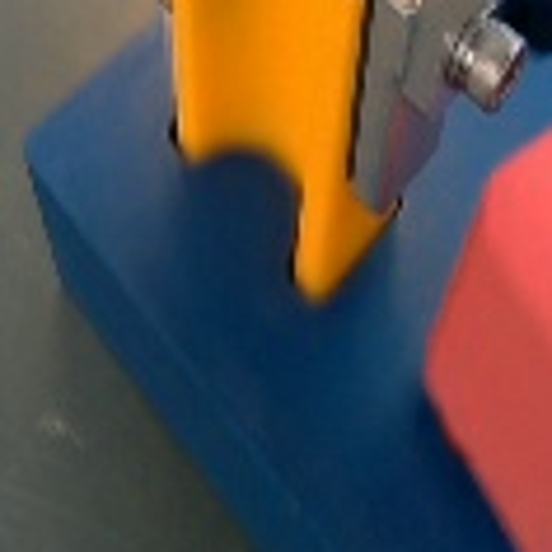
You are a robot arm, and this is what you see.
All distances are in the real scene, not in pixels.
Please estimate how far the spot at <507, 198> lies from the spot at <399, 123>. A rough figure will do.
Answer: ~2 centimeters
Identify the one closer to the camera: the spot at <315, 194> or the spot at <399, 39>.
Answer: the spot at <399, 39>
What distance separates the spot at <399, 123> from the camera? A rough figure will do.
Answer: ~12 centimeters
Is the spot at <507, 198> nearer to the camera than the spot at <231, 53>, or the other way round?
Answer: the spot at <507, 198>
